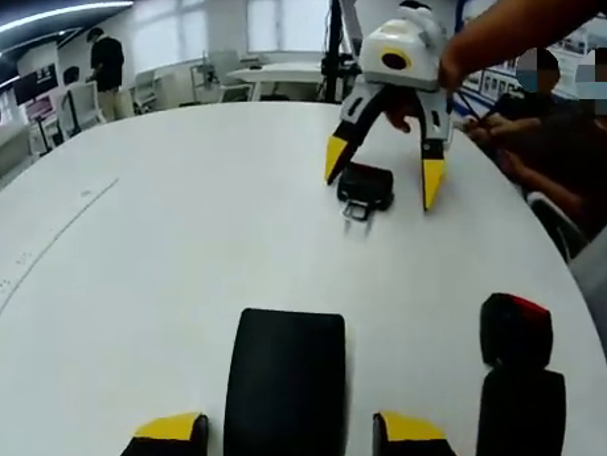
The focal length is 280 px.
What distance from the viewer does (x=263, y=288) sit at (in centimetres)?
17.0

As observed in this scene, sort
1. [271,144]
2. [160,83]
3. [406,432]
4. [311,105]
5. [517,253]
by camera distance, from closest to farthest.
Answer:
[406,432] < [517,253] < [271,144] < [311,105] < [160,83]

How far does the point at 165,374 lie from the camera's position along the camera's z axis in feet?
0.390

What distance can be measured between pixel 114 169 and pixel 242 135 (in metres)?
0.198

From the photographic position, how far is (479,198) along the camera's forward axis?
0.291m

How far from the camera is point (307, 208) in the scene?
24.4 centimetres

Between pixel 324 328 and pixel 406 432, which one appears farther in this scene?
pixel 324 328

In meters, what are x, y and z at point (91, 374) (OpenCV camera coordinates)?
(-0.122, 0.079, 0.111)

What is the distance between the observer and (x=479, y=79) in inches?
101.85

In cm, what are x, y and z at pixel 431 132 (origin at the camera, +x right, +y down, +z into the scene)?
(12.2, -9.6, 24.0)

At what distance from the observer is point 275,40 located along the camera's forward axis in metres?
3.621

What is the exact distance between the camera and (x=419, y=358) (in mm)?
134

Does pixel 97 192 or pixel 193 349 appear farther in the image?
pixel 97 192

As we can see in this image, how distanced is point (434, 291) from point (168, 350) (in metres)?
0.172

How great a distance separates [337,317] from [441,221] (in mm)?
174

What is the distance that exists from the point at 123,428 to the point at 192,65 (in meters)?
4.941

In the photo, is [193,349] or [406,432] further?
[193,349]

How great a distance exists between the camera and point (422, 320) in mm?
154

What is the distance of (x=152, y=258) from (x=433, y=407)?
0.687ft

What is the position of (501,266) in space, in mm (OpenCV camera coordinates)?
(173, 24, 198)

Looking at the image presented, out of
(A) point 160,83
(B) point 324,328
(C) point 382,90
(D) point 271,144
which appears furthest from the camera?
(A) point 160,83

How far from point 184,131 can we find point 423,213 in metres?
0.408

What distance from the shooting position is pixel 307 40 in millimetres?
3616
